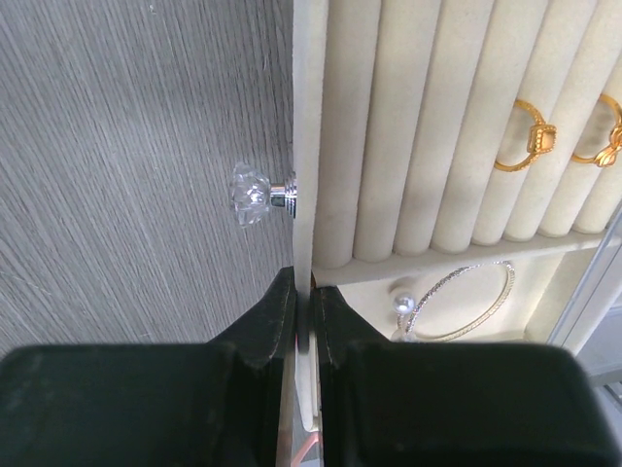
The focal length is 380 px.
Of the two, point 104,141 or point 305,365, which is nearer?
point 305,365

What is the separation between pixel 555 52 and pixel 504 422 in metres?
0.140

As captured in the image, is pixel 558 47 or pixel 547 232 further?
pixel 547 232

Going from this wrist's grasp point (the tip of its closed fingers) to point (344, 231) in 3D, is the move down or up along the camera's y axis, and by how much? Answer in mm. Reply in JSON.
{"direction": "up", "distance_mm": 19}

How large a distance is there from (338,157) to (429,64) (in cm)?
4.2

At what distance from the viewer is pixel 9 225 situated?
18.9 centimetres

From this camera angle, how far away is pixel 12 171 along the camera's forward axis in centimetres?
17.4

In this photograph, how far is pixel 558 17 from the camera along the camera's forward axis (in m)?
0.122

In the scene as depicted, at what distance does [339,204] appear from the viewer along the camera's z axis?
141 mm

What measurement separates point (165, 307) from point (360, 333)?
0.632 ft

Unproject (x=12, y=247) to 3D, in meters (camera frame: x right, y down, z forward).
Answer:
(-0.157, 0.008, 0.196)

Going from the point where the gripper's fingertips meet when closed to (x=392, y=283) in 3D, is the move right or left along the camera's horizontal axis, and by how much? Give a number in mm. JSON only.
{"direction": "right", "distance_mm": 38}

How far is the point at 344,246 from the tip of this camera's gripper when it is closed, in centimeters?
2.0

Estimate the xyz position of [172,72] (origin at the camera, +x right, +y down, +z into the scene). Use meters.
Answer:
(-0.061, -0.070, 0.165)

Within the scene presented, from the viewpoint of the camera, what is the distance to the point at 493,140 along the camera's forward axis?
0.140 m

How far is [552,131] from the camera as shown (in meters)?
0.136

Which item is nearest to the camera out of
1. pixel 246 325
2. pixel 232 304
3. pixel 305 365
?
pixel 246 325

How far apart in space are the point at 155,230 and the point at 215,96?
82mm

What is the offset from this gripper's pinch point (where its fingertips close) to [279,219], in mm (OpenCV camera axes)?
(-17, -26, 73)

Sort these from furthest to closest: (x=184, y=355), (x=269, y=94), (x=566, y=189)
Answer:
1. (x=269, y=94)
2. (x=566, y=189)
3. (x=184, y=355)

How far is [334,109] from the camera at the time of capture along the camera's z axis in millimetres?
121

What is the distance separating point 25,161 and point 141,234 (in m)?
0.062

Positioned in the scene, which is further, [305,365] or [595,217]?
[595,217]

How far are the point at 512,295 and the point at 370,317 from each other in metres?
0.076

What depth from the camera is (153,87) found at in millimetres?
166

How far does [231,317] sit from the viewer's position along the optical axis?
0.863 feet

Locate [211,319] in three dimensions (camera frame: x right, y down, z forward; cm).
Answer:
(-6.9, 5.9, 26.0)
